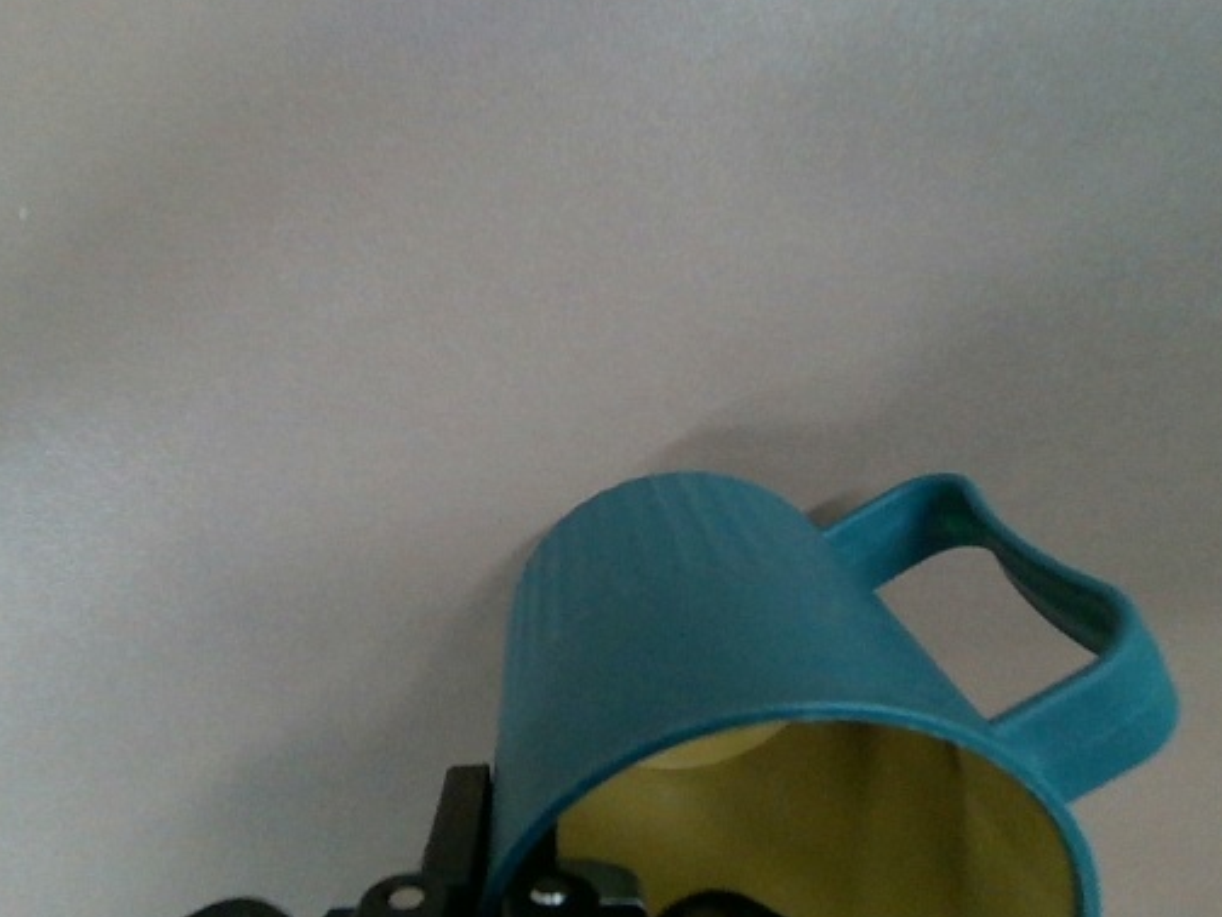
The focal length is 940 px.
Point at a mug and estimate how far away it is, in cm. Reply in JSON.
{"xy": [723, 716], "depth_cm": 12.2}
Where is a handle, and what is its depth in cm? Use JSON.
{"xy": [1106, 716], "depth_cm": 13.8}
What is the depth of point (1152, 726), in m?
0.139
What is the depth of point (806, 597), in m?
0.157
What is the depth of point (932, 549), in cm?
21.5
